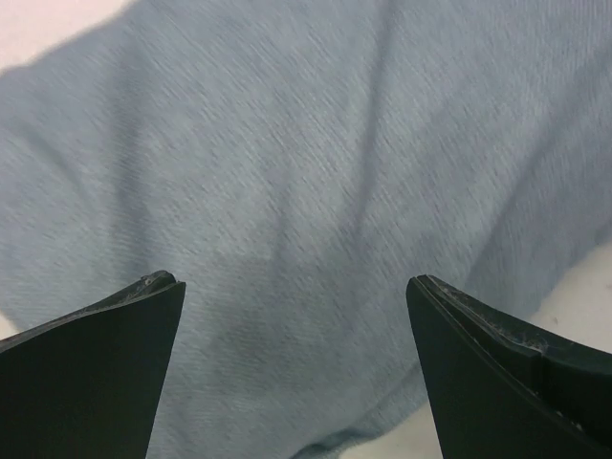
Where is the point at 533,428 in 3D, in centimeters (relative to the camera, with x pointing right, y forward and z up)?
(3.9, 7.1, -3.4)

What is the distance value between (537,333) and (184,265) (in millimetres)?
196

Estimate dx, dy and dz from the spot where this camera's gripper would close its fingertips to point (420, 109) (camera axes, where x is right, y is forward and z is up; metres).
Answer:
(0.067, 0.077, 0.084)

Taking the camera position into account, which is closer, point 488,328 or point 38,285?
point 488,328

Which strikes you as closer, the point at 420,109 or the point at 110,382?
the point at 110,382

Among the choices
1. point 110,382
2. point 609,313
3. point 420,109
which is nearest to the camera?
point 110,382

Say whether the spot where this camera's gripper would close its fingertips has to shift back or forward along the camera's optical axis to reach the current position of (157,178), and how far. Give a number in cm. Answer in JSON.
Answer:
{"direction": "forward", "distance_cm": 10.0}

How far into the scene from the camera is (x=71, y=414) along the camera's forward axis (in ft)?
0.26

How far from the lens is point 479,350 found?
0.301ft

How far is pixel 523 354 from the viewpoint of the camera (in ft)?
0.25

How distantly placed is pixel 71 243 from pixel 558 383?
26.1 centimetres

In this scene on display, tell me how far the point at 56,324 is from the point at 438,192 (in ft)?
0.63

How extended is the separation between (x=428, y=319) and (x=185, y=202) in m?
0.17

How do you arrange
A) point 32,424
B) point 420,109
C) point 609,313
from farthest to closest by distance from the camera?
point 609,313, point 420,109, point 32,424

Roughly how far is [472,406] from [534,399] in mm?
27

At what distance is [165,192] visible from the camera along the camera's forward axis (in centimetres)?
24.8

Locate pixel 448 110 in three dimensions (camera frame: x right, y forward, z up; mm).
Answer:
(77, 225, 65)

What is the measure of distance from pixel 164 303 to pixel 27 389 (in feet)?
0.21

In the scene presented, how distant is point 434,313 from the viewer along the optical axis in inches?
4.75

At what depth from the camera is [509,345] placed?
8.1 cm

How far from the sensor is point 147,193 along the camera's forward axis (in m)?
0.25

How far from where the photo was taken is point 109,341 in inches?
3.67

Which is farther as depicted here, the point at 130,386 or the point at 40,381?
the point at 130,386

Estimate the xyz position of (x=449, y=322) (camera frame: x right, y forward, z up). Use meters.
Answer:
(0.038, 0.108, -0.024)

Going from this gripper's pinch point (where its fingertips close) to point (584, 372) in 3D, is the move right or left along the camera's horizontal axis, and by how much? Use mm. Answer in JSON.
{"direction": "right", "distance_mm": 45}

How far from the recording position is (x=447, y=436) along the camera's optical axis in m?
0.11

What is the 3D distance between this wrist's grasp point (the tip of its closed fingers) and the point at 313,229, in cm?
8.4
